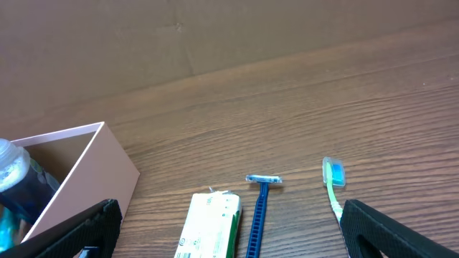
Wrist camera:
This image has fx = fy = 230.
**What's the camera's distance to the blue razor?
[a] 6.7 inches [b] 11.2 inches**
[b] 11.2 inches

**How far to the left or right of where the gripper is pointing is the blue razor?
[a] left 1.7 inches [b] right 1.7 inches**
[b] right 1.7 inches

